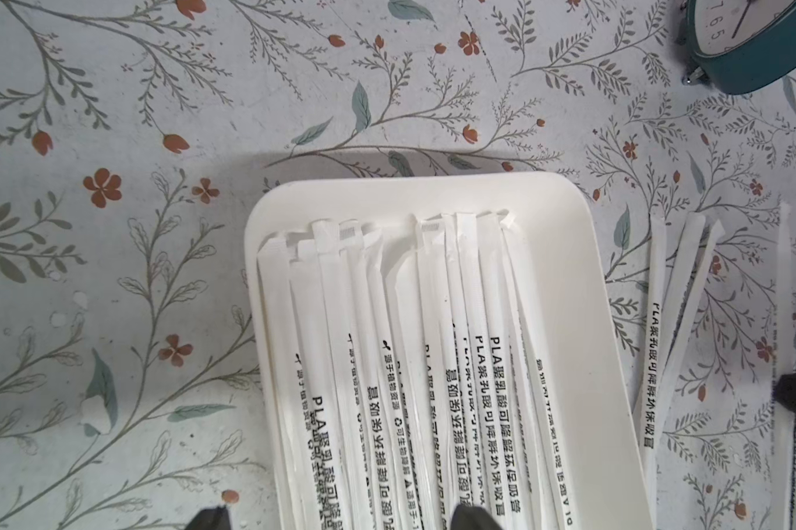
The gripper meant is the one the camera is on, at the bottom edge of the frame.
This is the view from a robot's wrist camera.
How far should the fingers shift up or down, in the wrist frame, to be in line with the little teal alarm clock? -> Approximately 13.7 cm up.
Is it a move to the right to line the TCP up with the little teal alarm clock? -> Yes.
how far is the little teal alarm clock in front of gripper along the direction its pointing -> About 26.2 cm.
